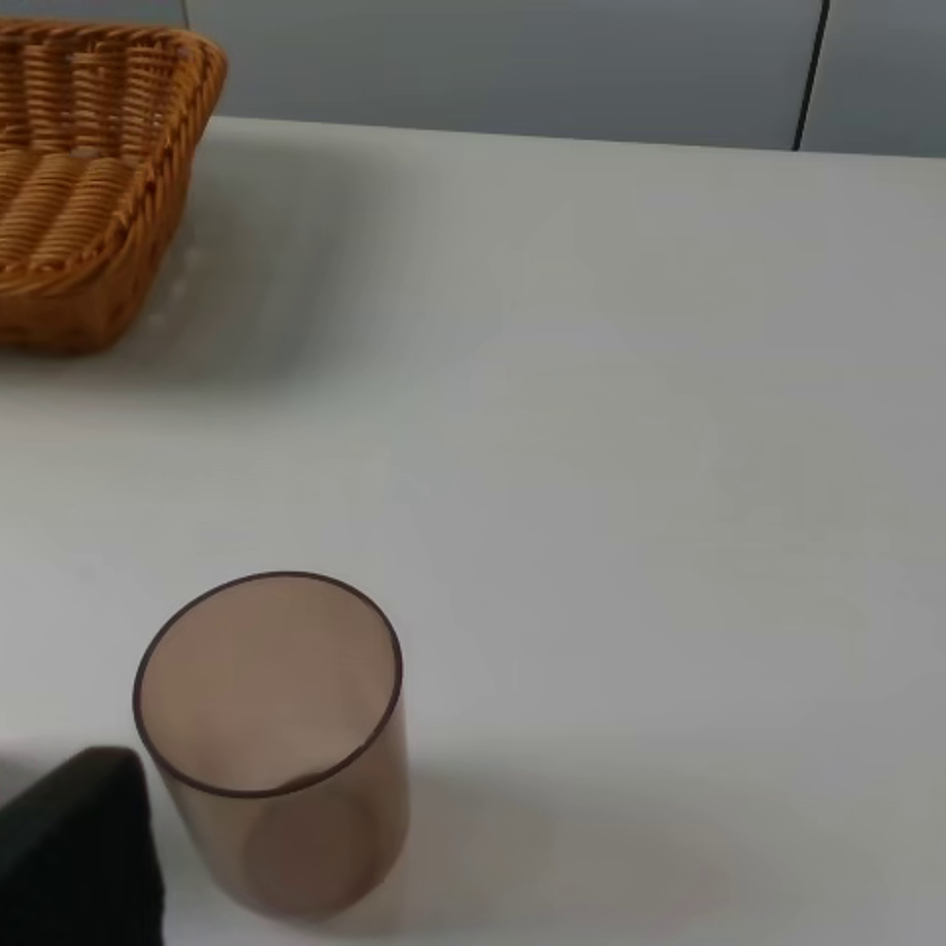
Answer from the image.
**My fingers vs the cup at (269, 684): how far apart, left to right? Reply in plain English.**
From here, 3.7 inches to the left.

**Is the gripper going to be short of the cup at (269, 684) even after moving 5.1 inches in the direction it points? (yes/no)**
Yes

